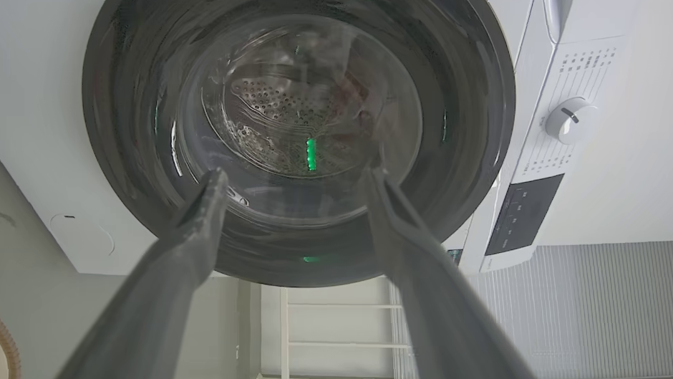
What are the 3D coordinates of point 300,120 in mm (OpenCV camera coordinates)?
(-52, -99, 499)

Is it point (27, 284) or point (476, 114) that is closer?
point (476, 114)

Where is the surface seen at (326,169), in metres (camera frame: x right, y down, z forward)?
(-0.016, -0.031, 0.540)

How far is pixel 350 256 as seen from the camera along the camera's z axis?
53.6cm

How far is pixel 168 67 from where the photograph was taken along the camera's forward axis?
14.54 inches

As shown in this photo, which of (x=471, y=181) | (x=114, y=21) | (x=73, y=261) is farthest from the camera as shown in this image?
(x=73, y=261)

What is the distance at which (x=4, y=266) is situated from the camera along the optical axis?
513 millimetres

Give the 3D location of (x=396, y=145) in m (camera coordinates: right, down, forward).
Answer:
(0.081, -0.059, 0.479)

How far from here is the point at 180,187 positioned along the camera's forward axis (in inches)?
18.35

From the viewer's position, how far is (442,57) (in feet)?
1.222

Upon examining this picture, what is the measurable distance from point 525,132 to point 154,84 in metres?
0.487

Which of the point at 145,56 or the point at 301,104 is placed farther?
the point at 301,104

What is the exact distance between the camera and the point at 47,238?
0.598 metres

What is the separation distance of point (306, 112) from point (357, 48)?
0.124m

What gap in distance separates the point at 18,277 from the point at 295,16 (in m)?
0.616

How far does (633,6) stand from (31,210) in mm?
932

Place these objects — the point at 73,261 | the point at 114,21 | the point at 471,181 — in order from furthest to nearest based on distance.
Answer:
the point at 73,261
the point at 471,181
the point at 114,21

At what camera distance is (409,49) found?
371 mm

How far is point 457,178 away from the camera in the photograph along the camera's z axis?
45.7 cm

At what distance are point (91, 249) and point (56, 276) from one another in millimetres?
105

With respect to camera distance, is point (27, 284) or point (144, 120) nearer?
point (144, 120)

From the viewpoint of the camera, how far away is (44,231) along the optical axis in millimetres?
591

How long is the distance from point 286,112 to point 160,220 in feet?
0.759
